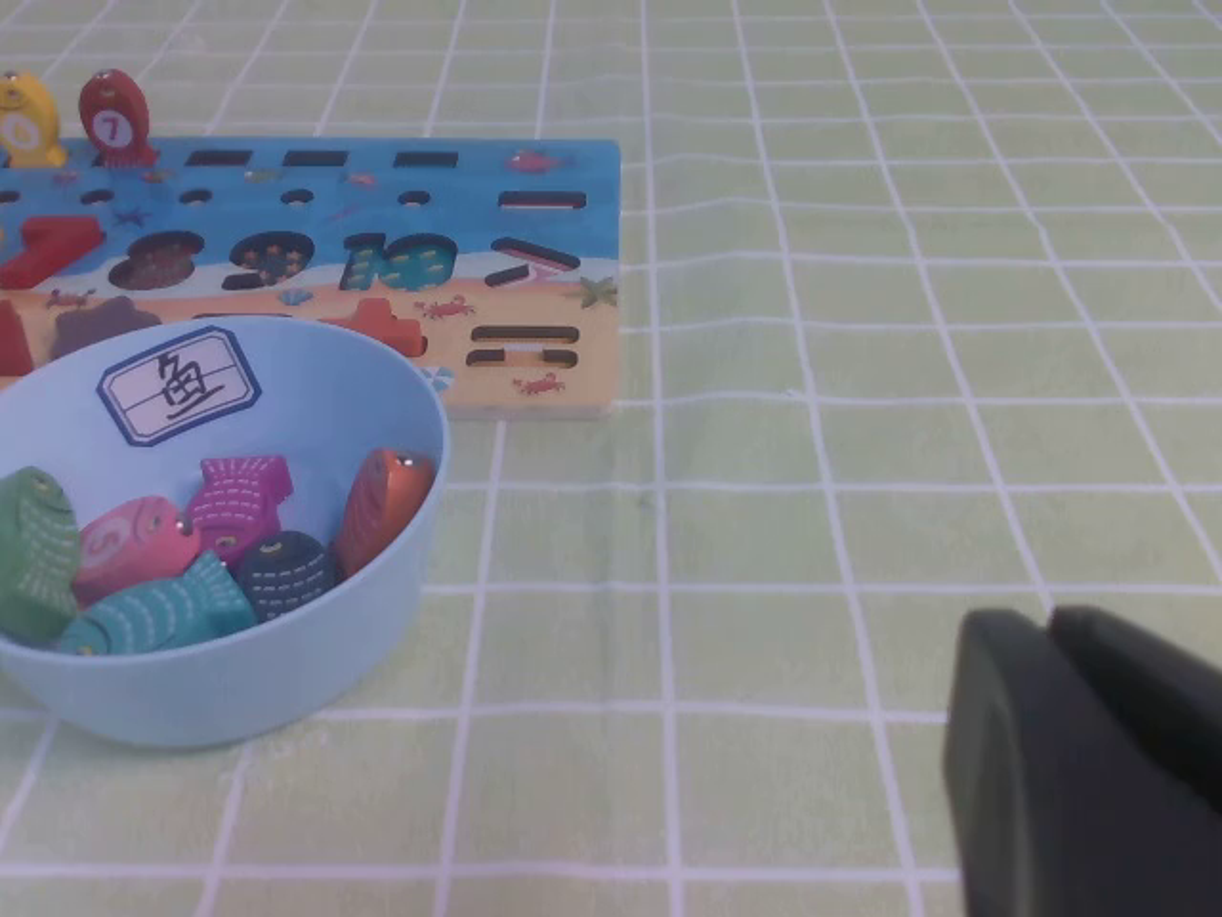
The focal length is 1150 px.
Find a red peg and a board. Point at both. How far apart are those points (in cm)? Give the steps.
Red peg: pixel (115, 117), depth ≈ 46.1 cm
Board: pixel (573, 230), depth ≈ 42.8 cm
Gap in the image plane ≈ 18.9 cm
Depth gap = 46.1 - 42.8 = 3.3 cm
Total distance = √(gap in the image plane² + depth gap²) = √(18.9² + 3.3²) = 19.2 cm
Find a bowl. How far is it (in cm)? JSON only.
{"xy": [249, 679], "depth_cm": 23.7}
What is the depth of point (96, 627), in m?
0.254
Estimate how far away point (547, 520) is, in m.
0.316
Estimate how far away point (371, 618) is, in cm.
25.1
